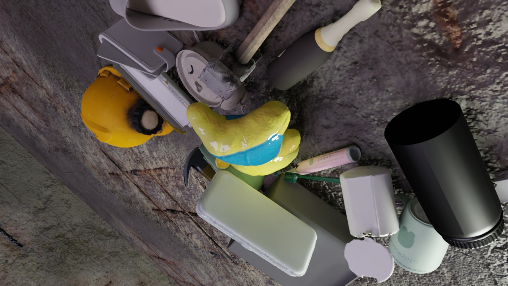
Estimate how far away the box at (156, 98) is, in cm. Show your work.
Opposite edges: (116, 62), (185, 132)
Physical size across the view ≈ 19.6 cm
Size in pixels = √((185 − 116)² + (132 − 62)²) = 98 px
Focal length ≈ 360 px
Depth = focal length × physical size ÷ size in pixels = 360 × 19.6 ÷ 98 = 72.0 cm
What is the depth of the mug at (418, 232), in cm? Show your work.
Opposite edges: (400, 213), (438, 267)
Physical size across the view ≈ 10.4 cm
Size in pixels = √((438 − 400)² + (267 − 213)²) = 66 px
Depth = focal length × physical size ÷ size in pixels = 360 × 10.4 ÷ 66 = 56.7 cm
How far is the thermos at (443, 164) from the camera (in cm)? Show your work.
Opposite edges: (413, 105), (483, 246)
Physical size across the view ≈ 19.7 cm
Size in pixels = √((483 − 413)² + (246 − 105)²) = 157 px
Depth = focal length × physical size ÷ size in pixels = 360 × 19.7 ÷ 157 = 45.2 cm
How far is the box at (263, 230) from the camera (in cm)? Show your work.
Opposite edges: (205, 189), (310, 260)
Physical size across the view ≈ 22.1 cm
Size in pixels = √((310 − 205)² + (260 − 189)²) = 127 px
Depth = focal length × physical size ÷ size in pixels = 360 × 22.1 ÷ 127 = 62.6 cm
